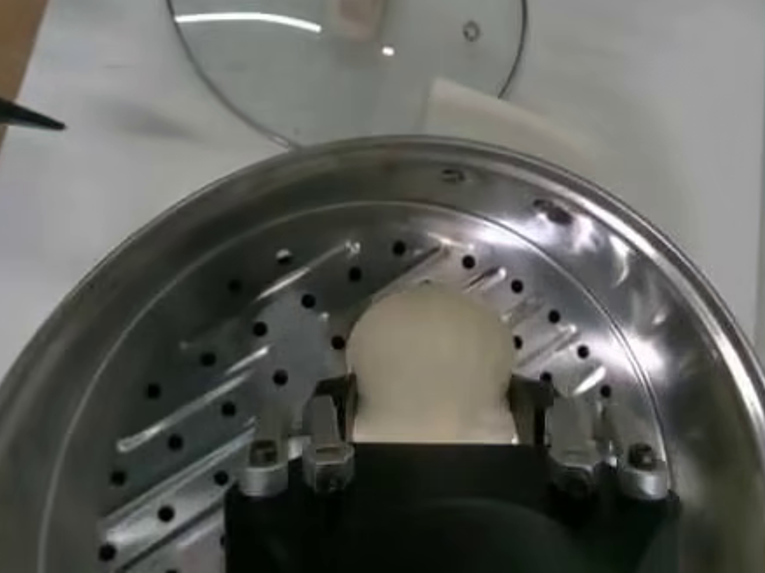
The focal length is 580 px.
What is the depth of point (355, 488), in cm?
14.5
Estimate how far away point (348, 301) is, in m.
0.270
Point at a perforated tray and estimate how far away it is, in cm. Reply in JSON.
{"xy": [261, 341], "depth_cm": 25.8}
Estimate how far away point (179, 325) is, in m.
0.244
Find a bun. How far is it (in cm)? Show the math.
Position in the image: (427, 358)
Edges: (348, 362), (514, 362)
Span in the image = 514 − 348 = 166 px
Physical span ≈ 6.6 cm
Distance = focal length × physical span / span in the image = 580 × 6.6 / 166 = 23.1 cm
